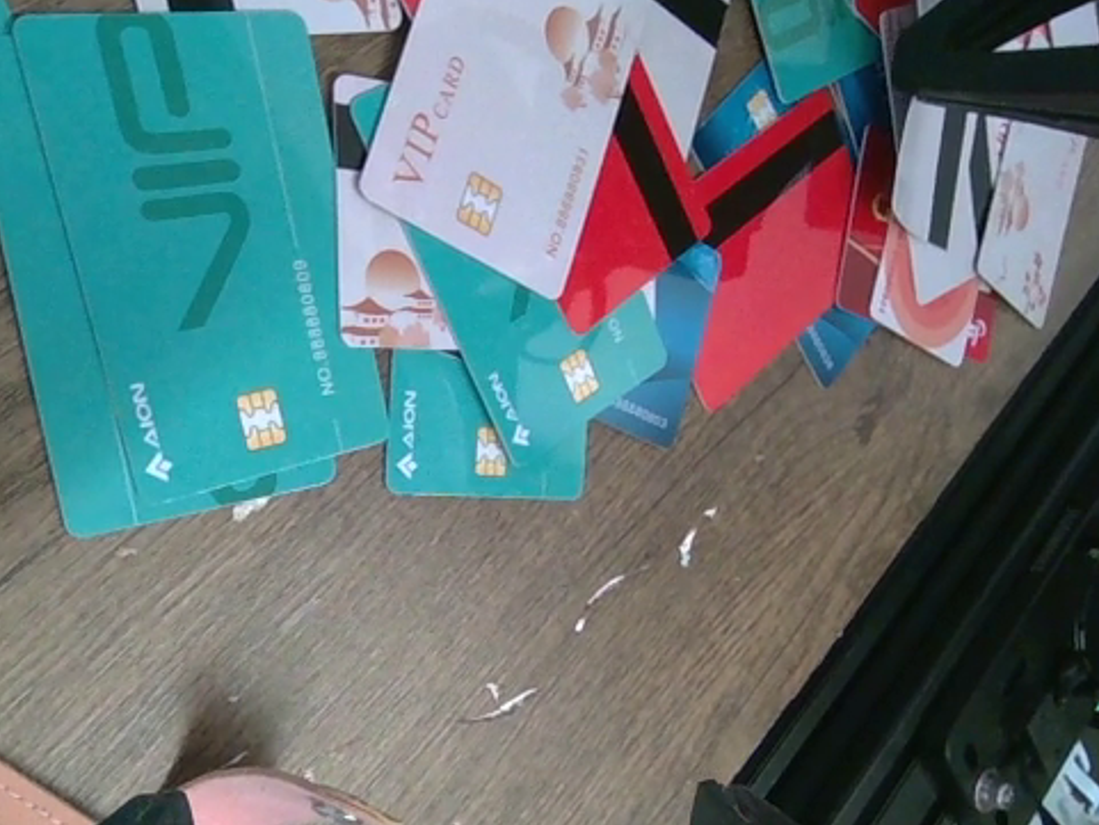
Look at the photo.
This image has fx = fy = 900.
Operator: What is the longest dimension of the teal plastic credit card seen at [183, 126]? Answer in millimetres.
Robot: roughly 86 millimetres
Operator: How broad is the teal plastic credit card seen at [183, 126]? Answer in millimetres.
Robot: roughly 51 millimetres
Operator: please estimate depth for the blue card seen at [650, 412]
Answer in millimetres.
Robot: roughly 228 millimetres
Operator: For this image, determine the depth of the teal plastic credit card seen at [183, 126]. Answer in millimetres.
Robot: roughly 164 millimetres
